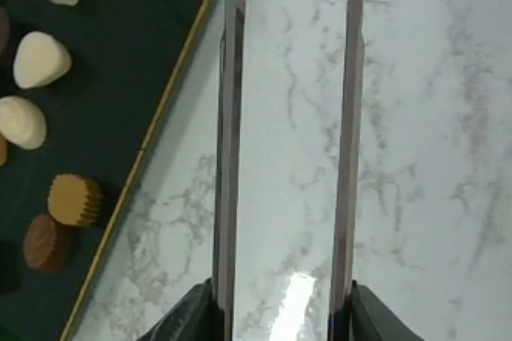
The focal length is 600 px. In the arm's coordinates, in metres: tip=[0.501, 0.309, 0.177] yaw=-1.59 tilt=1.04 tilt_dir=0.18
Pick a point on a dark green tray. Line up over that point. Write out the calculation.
Dark green tray: pixel (128, 34)
Spot straight below the gripper: (381, 301)
Gap right in the picture ≈ -0.147 m
Gap up in the picture ≈ 0.160 m
Picture right, in the arm's axes = (cos(yaw), sin(yaw)) = (cos(-1.59), sin(-1.59)) = (-0.019, -1.000)
Picture up, in the arm's axes = (-sin(yaw), cos(yaw)) = (1.000, -0.019)
Move = gap right × picture right + gap up × picture up = -0.147 × (-0.019, -1.000) + 0.160 × (1.000, -0.019) = (0.163, 0.144) m
Goal = tip + move = (0.501, 0.309) + (0.163, 0.144) = (0.664, 0.453) m
Length of the move = √(0.163² + 0.144²) = 0.217 m
Already lined up (within 0.02 m)? 0.217 ≥ 0.02, so no
